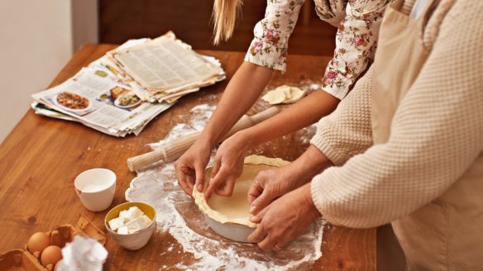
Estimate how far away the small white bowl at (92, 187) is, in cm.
132.3
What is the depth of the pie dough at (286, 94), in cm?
181.2
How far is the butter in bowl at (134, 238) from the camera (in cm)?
118.9
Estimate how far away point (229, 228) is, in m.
1.222
